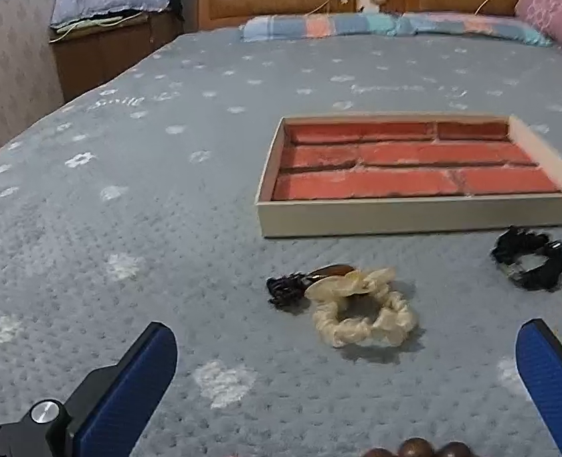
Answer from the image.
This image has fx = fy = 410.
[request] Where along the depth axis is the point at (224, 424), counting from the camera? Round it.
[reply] Around 8 inches
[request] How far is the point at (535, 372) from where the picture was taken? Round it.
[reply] Around 4 inches
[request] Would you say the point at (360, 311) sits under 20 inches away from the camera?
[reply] Yes
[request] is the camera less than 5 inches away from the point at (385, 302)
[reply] No
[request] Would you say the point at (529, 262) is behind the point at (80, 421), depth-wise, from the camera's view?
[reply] Yes
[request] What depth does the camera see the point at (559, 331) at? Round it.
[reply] Around 9 inches
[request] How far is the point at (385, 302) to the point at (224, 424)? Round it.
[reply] Around 5 inches
